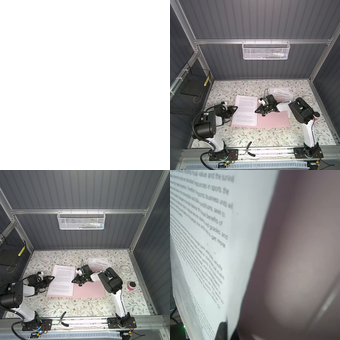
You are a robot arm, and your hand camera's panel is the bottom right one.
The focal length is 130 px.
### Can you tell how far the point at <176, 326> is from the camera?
35.2 centimeters

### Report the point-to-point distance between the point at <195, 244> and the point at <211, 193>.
5.6 centimeters

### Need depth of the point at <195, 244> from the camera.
10.9 centimeters

